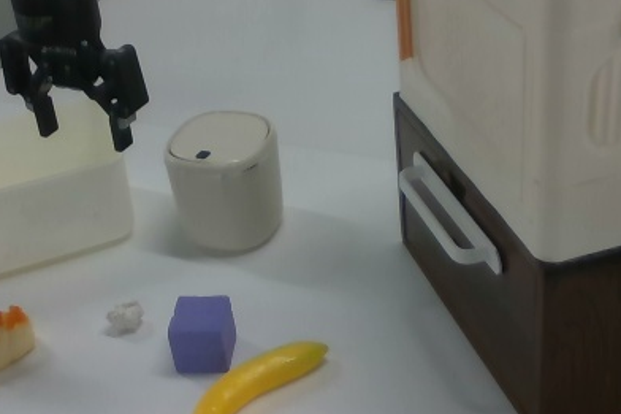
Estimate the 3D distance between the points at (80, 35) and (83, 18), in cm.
1.6
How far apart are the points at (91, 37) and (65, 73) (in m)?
0.044
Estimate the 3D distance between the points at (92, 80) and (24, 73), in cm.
9.8
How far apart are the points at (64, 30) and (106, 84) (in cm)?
6.9
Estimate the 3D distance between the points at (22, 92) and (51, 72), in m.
0.056
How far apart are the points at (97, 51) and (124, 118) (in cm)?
6.6
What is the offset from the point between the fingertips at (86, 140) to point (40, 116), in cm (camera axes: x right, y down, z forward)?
-4.5, -2.3, 0.1
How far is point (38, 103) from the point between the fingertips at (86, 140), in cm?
5.8
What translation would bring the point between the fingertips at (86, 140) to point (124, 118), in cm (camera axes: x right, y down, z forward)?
4.4, -1.8, -4.7
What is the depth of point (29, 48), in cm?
89.7
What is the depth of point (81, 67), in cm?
87.6
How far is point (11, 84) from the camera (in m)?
0.933
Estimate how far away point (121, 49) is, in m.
0.860
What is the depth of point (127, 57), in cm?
86.3
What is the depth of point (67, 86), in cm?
89.9
